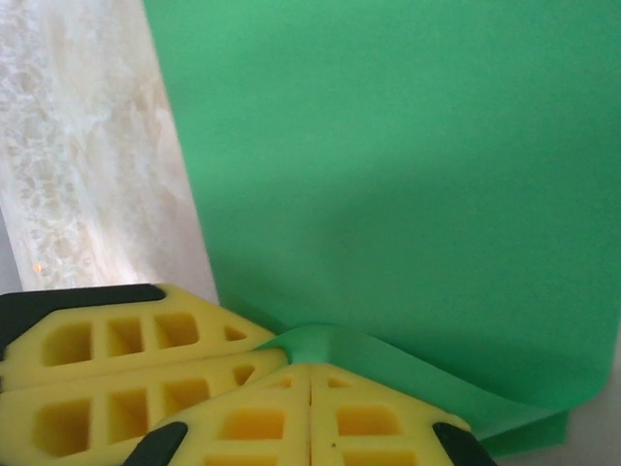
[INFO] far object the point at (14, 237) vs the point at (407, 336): The point at (14, 237)
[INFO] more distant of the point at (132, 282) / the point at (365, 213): The point at (132, 282)
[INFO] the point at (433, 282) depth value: 72 millimeters
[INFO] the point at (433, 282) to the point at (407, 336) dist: 14 millimeters
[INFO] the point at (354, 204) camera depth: 81 millimeters
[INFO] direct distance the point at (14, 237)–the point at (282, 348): 473 millimeters
